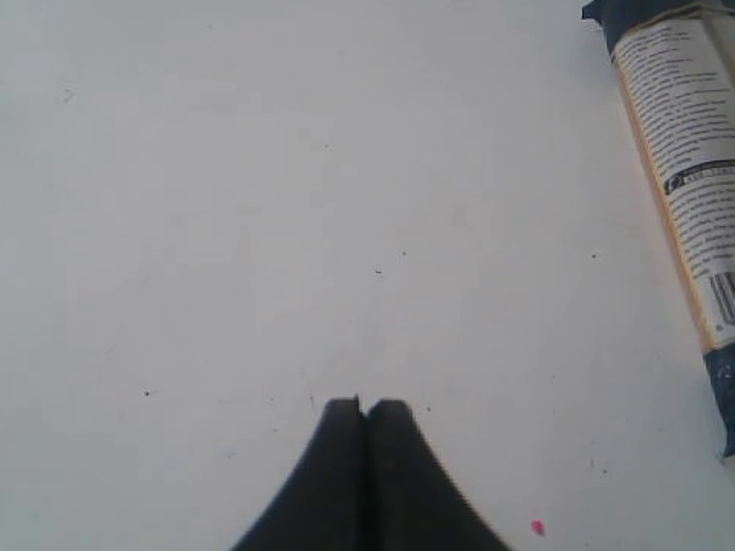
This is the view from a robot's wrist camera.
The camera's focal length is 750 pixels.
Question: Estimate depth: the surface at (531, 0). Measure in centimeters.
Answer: 50

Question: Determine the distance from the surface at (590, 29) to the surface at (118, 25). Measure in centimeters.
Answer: 32

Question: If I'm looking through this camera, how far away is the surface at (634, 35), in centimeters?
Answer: 41

